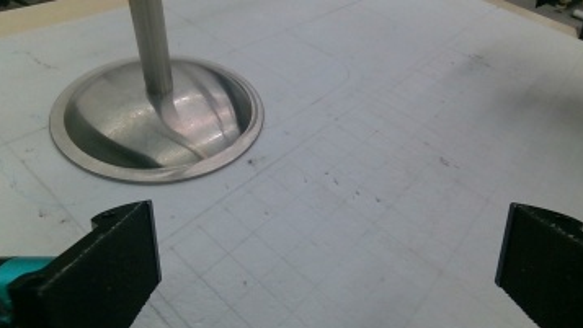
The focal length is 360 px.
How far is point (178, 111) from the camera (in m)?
0.25
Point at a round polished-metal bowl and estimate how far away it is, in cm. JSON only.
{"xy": [139, 136], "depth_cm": 23.6}
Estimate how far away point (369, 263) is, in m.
0.20
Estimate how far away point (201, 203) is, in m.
0.21
